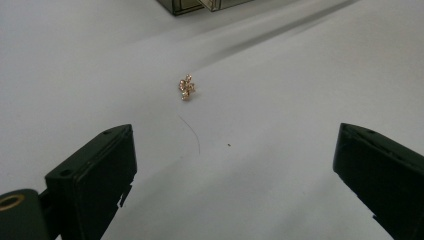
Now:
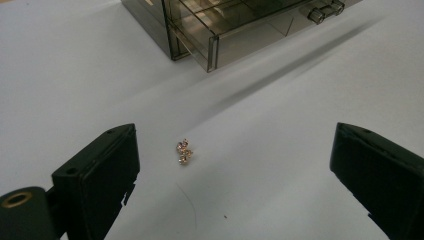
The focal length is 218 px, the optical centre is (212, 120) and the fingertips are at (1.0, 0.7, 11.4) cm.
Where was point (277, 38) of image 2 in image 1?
out of view
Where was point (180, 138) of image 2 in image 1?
[182, 77]
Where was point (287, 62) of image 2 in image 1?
[286, 23]
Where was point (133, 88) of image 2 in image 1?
[134, 37]
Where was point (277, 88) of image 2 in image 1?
[277, 43]
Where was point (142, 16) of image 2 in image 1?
out of view
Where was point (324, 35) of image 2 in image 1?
[320, 3]
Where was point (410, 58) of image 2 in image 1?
[401, 25]
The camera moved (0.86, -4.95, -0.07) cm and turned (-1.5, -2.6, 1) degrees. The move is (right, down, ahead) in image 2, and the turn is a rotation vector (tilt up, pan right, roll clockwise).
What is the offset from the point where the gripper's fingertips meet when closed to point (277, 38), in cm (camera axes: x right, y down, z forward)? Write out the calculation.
Same point in image 1: out of view, so can't triangulate
Depth by eye ≈ 17.7 cm
Right of the camera = (x - centre x) · depth / focal length = (277 - 212) · 17.7 / 218 = 5.3 cm
Down from the camera = (y - centre y) · depth / focal length = (38 - 120) · 17.7 / 218 = -6.7 cm
From the fingertips = (right, down, depth) - fingertips = (5.3, -6.7, 17.7) - (1.0, 0.7, 11.4) = (4.3, -7.4, 6.3) cm
If I closed now, would that point be between the fingertips? no
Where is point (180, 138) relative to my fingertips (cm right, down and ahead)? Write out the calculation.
Same point in image 1: (182, 77)
Lens distortion: small
With the camera's turn undone = (182, 77) rotated by (1.5, 2.6, -1) degrees = (191, 72)
Shift in y = 72 - 138 = -66 px
Pixels from centre = 72 - 120 = -48 px
Depth = (focal length · move down - pixels from centre · move ahead) / shift = (218 · (-4.95) - (-48) · (-0.07)) / (-66) = (-1079.1 - 3.36) / (-66) = -1082.46 / (-66) = 16.4 cm
Right of the camera = (x - centre x) · depth / focal length = (180 - 212) · 16.4 / 218 = -2.4 cm
Down from the camera = (y - centre y) · depth / focal length = (138 - 120) · 16.4 / 218 = 1.4 cm
From the fingertips = (right, down, depth) - fingertips = (-2.4, 1.4, 16.4) - (1.0, 0.7, 11.4) = (-3.4, 0.7, 5.0) cm
If I closed now, would that point be between the fingertips? no
